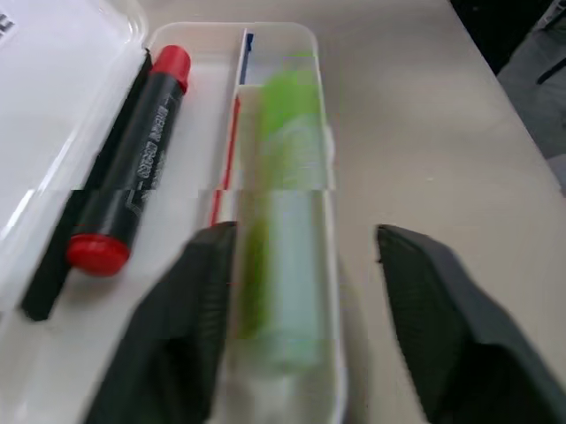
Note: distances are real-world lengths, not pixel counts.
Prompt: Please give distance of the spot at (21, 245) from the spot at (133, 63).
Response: 10.1 cm

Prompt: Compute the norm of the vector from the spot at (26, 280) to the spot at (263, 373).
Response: 7.7 cm

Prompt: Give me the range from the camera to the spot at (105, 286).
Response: 12.3 cm

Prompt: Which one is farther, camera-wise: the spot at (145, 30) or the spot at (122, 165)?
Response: the spot at (145, 30)

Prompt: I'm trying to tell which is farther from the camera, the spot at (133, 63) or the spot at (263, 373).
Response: the spot at (133, 63)

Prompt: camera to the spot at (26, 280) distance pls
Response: 10.6 cm

